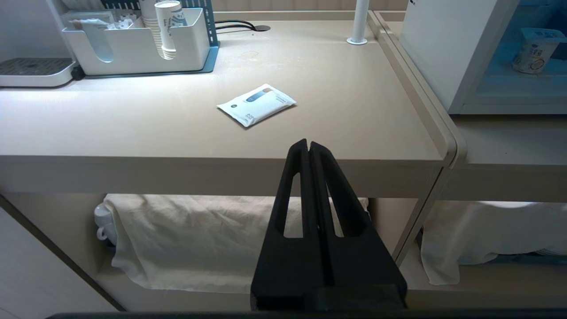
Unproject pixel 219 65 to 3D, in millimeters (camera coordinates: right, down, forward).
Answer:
(-159, -240, 707)

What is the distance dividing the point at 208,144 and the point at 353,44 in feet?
1.756

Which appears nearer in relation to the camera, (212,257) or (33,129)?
(33,129)

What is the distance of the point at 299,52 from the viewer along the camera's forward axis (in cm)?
76.1

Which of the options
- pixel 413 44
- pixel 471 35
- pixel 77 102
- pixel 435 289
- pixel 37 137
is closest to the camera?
pixel 471 35

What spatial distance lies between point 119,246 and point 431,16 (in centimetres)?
96.2

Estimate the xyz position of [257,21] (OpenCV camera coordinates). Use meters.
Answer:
(-0.090, -0.468, 0.948)

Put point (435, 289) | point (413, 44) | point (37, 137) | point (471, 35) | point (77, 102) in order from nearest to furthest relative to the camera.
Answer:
point (471, 35)
point (37, 137)
point (77, 102)
point (413, 44)
point (435, 289)

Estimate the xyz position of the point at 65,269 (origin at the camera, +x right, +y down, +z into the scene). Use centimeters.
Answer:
(-59.2, 28.4, 77.6)

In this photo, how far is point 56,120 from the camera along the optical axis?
0.546m

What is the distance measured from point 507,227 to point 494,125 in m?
0.376

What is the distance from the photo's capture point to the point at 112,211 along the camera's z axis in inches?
30.64

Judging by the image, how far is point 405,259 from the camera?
33.83 inches

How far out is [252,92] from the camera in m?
0.597

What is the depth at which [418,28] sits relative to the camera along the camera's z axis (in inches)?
25.01

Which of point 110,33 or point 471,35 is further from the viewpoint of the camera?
point 110,33

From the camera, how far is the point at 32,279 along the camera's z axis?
2.676ft

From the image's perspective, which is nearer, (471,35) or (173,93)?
(471,35)

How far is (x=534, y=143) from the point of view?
18.75 inches

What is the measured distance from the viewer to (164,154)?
0.466 metres

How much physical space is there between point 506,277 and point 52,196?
1.200m

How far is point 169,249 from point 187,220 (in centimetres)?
12.1

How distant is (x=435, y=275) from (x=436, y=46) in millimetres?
618
